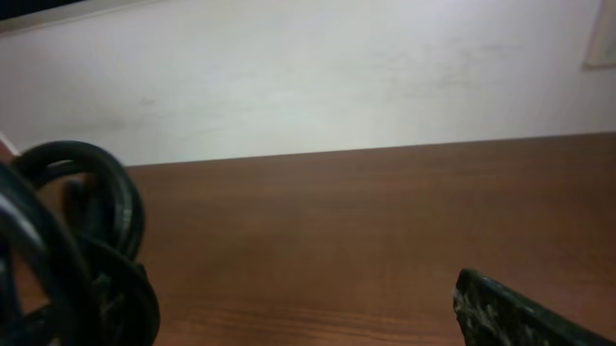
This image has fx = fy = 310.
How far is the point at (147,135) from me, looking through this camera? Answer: About 78.1cm.
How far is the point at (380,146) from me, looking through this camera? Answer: About 68.6cm.
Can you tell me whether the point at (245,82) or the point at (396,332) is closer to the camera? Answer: The point at (396,332).
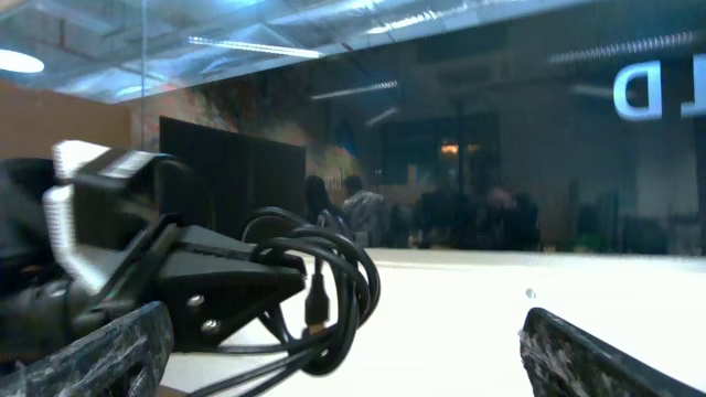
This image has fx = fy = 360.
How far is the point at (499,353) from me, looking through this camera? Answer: About 61.2cm.
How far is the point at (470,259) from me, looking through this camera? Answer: About 65.3cm.
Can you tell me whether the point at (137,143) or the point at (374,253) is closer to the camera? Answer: The point at (374,253).
